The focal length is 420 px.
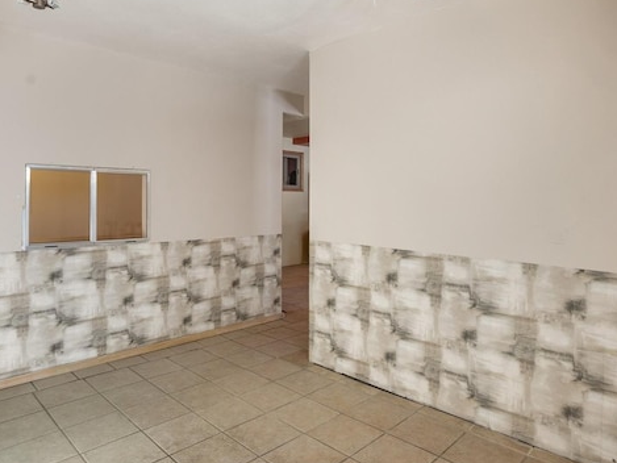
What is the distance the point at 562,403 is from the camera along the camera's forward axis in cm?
261

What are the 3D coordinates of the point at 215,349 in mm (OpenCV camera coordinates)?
(-941, 1176, 4176)

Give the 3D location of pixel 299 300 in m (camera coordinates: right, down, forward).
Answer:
(-0.15, 1.03, 6.35)

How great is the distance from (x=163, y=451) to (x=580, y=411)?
2.39 metres

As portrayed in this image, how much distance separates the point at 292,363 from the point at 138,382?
52.8 inches

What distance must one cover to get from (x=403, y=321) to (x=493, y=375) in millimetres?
676

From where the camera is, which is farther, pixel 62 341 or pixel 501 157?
pixel 62 341

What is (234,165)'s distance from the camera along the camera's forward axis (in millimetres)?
4839

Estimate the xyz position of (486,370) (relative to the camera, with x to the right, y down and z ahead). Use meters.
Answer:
(1.13, 0.90, 2.88)

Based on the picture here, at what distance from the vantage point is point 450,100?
9.86 feet

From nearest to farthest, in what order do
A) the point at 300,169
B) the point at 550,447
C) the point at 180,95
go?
the point at 550,447 < the point at 180,95 < the point at 300,169

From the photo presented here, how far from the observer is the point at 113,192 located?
3.81 meters

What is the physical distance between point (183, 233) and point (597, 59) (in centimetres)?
355

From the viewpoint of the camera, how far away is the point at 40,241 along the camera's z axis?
3.34 m

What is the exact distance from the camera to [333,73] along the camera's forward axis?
12.0ft

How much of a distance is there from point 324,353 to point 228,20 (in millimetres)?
2842

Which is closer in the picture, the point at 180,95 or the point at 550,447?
the point at 550,447

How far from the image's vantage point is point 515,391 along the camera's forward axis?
9.09ft

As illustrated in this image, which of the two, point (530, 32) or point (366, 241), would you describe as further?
point (366, 241)

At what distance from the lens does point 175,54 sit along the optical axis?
3.87 meters

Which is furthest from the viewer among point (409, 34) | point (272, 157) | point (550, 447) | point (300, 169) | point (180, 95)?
point (300, 169)

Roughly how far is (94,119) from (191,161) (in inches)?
41.8

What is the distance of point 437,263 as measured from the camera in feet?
10.1
